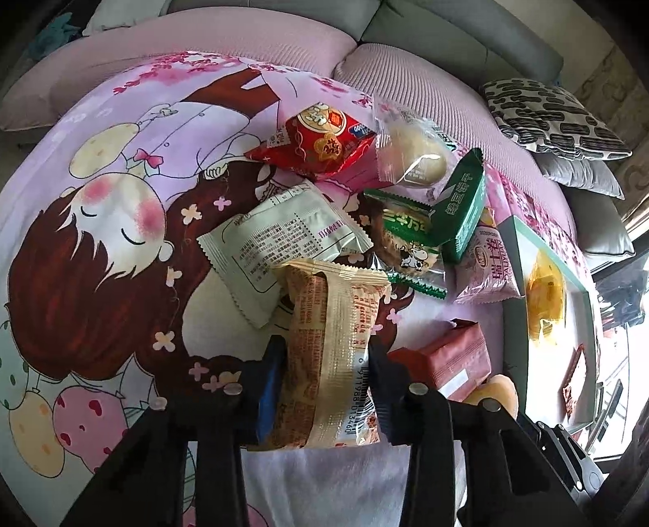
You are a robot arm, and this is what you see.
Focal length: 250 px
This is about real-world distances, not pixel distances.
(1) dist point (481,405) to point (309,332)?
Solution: Roughly 7.3 centimetres in a straight line.
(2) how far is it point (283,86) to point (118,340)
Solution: It's about 27.4 centimetres.
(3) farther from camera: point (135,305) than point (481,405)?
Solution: Yes.
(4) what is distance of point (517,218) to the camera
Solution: 21.2 centimetres from the camera.
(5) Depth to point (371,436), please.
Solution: 9.6 centimetres.
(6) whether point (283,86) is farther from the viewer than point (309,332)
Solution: Yes.
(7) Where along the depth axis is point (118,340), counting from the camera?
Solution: It's roughly 9.7 centimetres from the lens.
